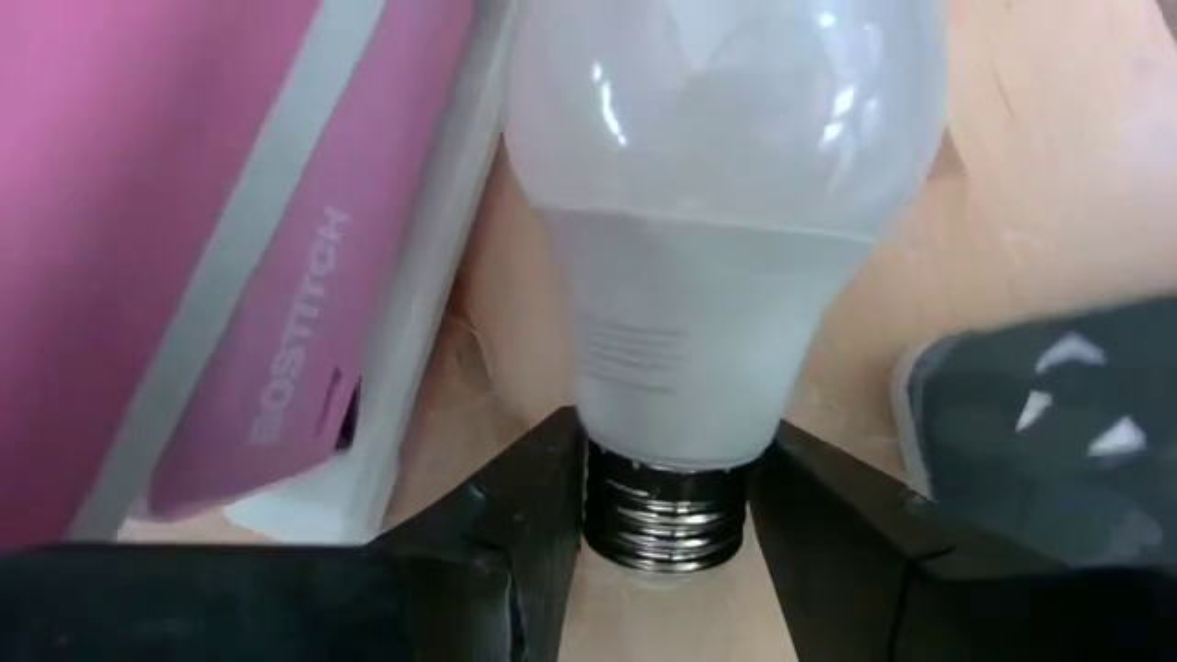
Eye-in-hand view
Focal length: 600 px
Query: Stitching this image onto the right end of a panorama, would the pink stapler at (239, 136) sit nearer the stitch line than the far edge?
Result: yes
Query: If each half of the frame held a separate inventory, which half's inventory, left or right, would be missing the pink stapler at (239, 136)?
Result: right
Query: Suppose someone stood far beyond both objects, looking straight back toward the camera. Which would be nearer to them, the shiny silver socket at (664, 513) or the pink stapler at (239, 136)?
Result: the shiny silver socket
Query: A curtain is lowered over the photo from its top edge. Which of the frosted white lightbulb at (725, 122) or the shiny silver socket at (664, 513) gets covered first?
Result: the frosted white lightbulb
